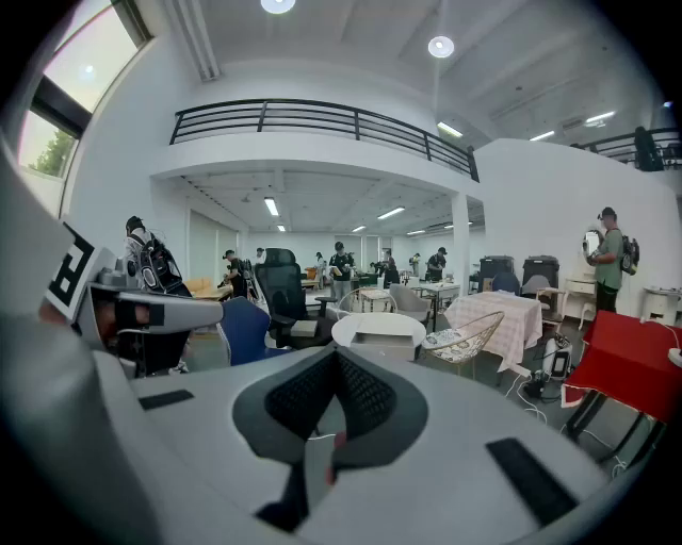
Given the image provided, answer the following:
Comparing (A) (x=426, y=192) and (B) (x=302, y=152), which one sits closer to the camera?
(B) (x=302, y=152)

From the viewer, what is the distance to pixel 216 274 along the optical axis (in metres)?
4.009

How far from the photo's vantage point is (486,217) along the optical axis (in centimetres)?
279.4

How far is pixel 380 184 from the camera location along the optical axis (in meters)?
2.882

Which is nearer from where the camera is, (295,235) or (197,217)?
(197,217)

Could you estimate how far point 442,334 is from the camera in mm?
1013

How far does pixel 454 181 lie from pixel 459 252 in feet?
4.677

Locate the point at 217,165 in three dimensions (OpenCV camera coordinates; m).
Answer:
(-1.658, -1.413, 1.634)

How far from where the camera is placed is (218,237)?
13.834ft

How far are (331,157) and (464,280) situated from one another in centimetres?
327.9

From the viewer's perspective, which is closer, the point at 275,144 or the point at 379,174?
the point at 275,144

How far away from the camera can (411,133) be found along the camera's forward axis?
244.2cm

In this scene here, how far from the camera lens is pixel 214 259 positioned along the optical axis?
3961 millimetres

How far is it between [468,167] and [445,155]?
2.759ft

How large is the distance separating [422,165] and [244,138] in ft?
9.069

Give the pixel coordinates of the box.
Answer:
(385, 344)

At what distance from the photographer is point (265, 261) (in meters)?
1.362

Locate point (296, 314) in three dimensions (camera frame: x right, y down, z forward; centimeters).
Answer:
(-42.7, 43.8, 151.0)
